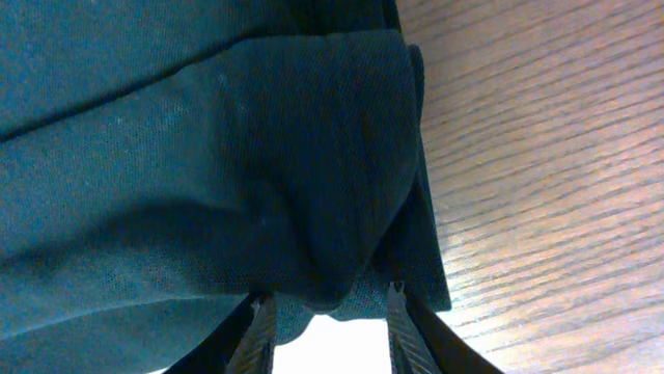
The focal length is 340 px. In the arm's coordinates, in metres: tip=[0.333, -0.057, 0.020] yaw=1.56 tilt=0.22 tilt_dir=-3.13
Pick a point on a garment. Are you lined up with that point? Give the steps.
Garment: at (310, 208)
Going straight down, the gripper lands at: (328, 295)
Offset right in the image ~ -0.005 m
Offset up in the image ~ 0.027 m
Image right, in the arm's axes = (cos(yaw), sin(yaw)) = (cos(1.56), sin(1.56)) = (0.011, 1.000)
Image up, in the arm's axes = (-sin(yaw), cos(yaw)) = (-1.000, 0.011)
Move = offset right * image right + offset up * image up = -0.005 * (0.011, 1.000) + 0.027 * (-1.000, 0.011) = (-0.027, -0.005) m
New position = tip + move = (0.333, -0.057) + (-0.027, -0.005) = (0.306, -0.062) m
Distance to move = sqrt((-0.027)**2 + (-0.005)**2) = 0.027 m
Lined up (within 0.02 m)? 0.027 >= 0.02, so no
